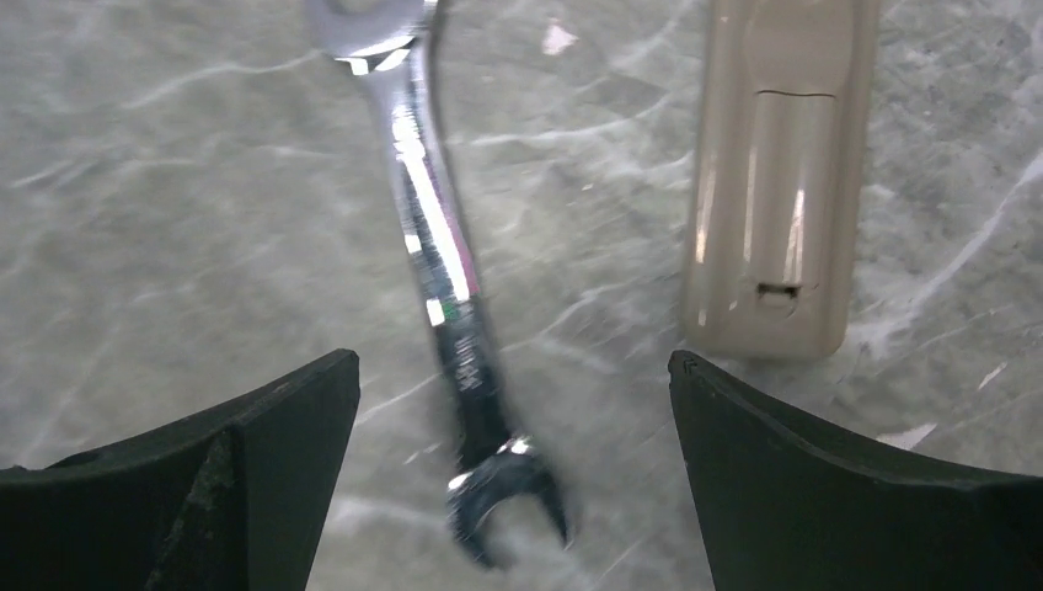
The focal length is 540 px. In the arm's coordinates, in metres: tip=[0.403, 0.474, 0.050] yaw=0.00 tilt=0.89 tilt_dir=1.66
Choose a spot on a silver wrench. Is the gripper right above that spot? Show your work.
Silver wrench: at (378, 40)
Spot straight below the gripper: (526, 348)
Offset right in the picture ≈ -0.049 m
Offset up in the picture ≈ 0.105 m
Picture right, in the arm's axes = (cos(yaw), sin(yaw)) = (cos(0.00), sin(0.00)) = (1.000, 0.000)
Picture up, in the arm's axes = (-sin(yaw), cos(yaw)) = (0.000, 1.000)
Move = offset right × picture right + offset up × picture up = -0.049 × (1.000, 0.000) + 0.105 × (0.000, 1.000) = (-0.049, 0.105) m
New position = tip + move = (0.403, 0.474) + (-0.049, 0.105) = (0.354, 0.579) m
Length of the move = √((-0.049)² + 0.105²) = 0.116 m
Lined up (within 0.02 m)? 0.116 ≥ 0.02, so no
